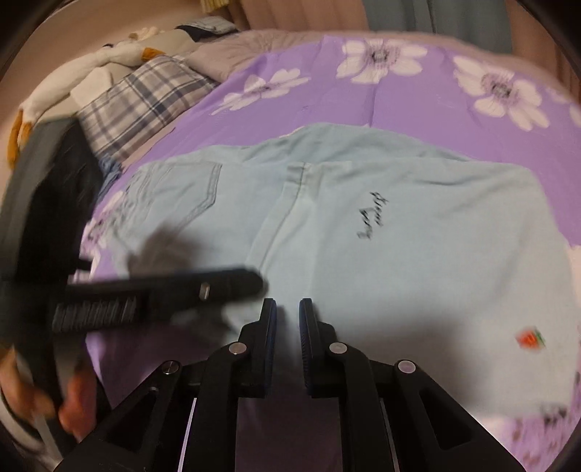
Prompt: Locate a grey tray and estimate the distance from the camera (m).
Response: I can't see the grey tray here.

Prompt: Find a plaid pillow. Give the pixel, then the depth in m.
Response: (145, 97), 0.503 m

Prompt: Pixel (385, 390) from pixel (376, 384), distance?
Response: 0.006 m

